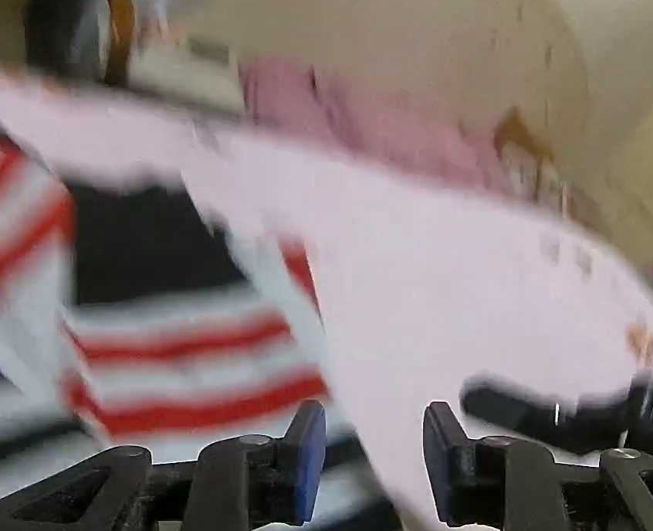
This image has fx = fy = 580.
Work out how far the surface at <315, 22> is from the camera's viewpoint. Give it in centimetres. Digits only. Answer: 163.6
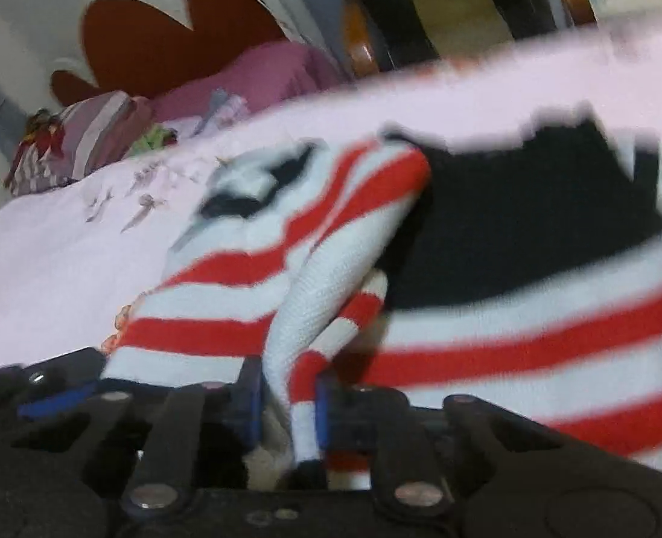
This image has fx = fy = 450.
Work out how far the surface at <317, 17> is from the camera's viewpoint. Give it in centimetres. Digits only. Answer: 133.7
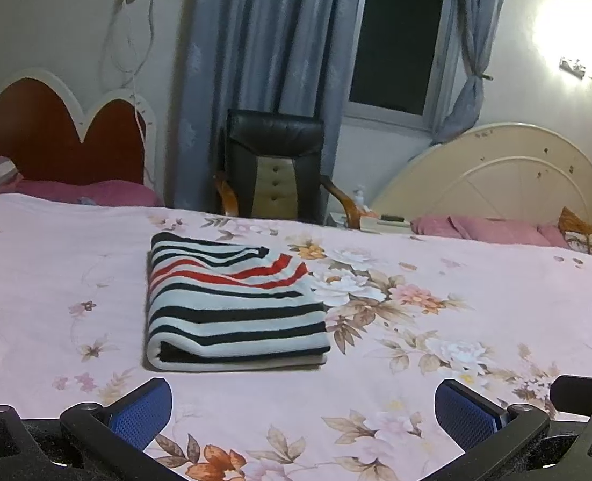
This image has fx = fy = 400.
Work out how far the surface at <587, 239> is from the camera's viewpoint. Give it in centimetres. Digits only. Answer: 212.7
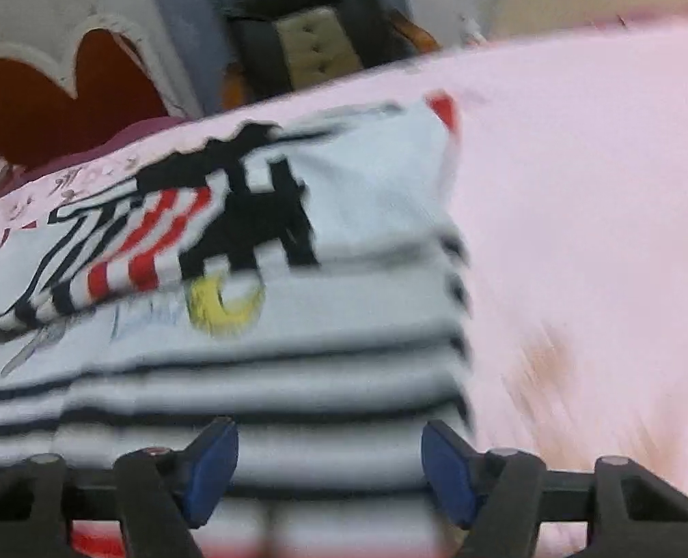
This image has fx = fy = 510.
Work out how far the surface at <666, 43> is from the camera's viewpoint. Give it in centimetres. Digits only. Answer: 41.8
